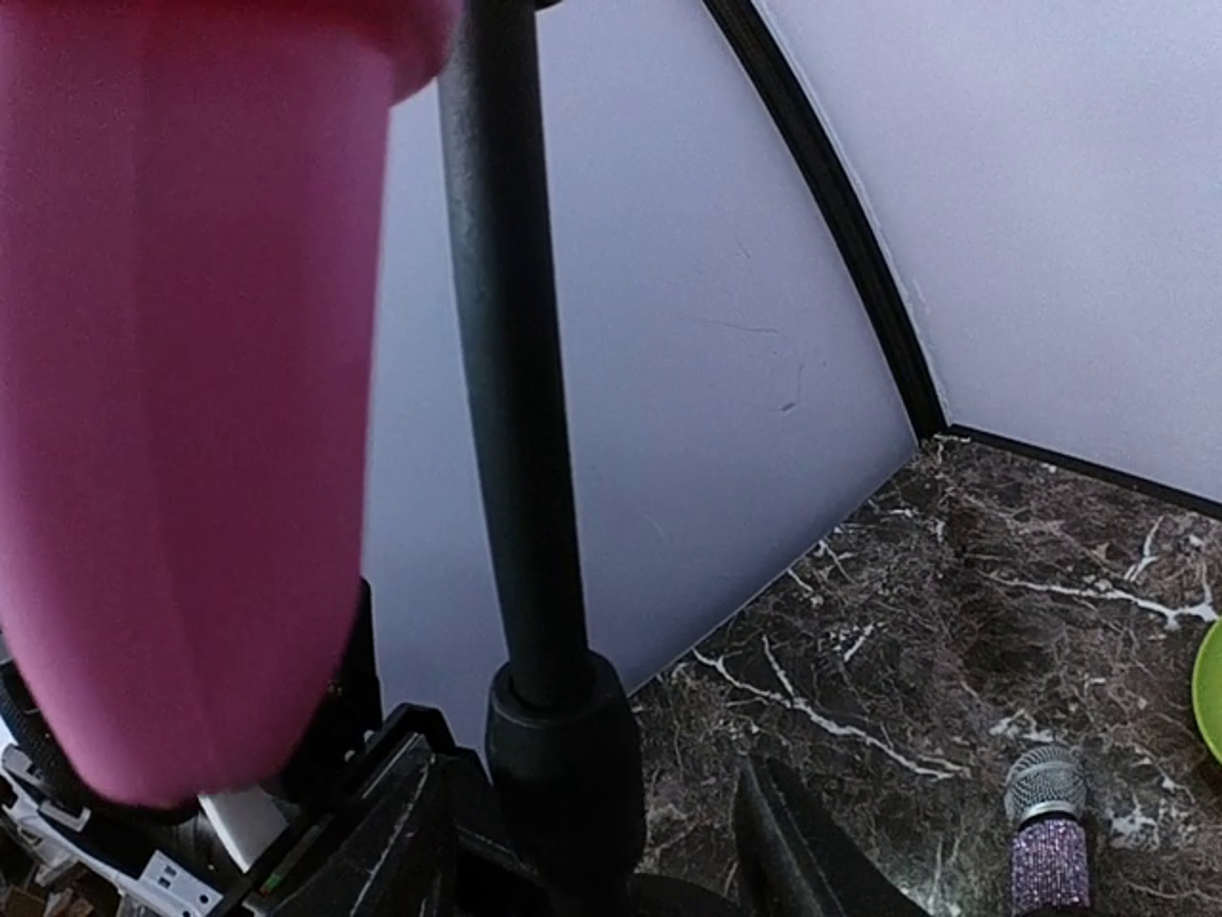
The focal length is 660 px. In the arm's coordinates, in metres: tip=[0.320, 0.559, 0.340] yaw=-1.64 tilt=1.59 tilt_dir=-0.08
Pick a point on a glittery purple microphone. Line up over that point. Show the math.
Glittery purple microphone: at (1045, 784)
Going straight down, the gripper lands at: (596, 792)
Error right in the picture ≈ 0.118 m
Error up in the picture ≈ 0.102 m
Picture right, in the arm's axes = (cos(yaw), sin(yaw)) = (cos(-1.64), sin(-1.64)) = (-0.069, -0.998)
Picture up, in the arm's axes = (-sin(yaw), cos(yaw)) = (0.998, -0.069)
Move = error right * picture right + error up * picture up = 0.118 * (-0.069, -0.998) + 0.102 * (0.998, -0.069) = (0.094, -0.125) m
Target = tip + move = (0.320, 0.559) + (0.094, -0.125) = (0.414, 0.434) m
Length of the move = sqrt(0.094^2 + (-0.125)^2) = 0.156 m
Lined up before the move (within 0.02 m)? 0.156 >= 0.02, so no
